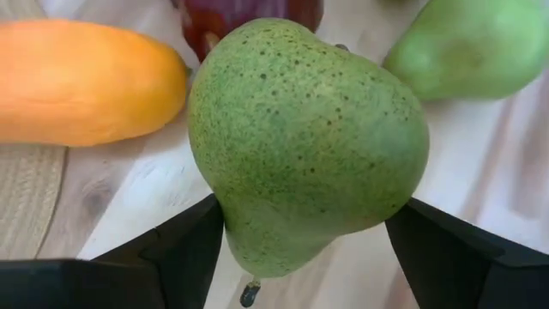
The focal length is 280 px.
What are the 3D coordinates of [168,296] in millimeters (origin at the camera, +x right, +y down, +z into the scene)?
(-25, 33, 64)

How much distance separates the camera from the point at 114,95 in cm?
12.3

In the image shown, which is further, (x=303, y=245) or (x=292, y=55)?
(x=303, y=245)

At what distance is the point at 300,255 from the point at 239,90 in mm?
64

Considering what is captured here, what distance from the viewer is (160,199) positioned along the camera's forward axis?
0.535ft

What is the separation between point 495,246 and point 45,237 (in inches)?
7.78

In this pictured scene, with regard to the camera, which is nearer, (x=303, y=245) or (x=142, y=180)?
(x=303, y=245)

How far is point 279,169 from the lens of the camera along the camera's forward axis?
0.068m

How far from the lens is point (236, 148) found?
6.9cm

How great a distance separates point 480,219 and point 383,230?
0.252 ft

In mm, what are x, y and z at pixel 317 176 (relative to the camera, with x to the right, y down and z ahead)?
(10, 5, 67)

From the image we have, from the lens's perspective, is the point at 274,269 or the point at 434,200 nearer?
the point at 274,269

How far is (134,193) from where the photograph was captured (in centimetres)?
16.1

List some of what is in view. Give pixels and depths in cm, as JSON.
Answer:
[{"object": "speckled green pear", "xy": [308, 136], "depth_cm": 6.4}, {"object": "stem", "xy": [249, 293], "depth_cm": 16.2}]

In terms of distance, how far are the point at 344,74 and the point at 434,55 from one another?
126 millimetres

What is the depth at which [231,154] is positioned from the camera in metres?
0.071

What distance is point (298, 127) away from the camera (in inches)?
2.52

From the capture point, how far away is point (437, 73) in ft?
0.526
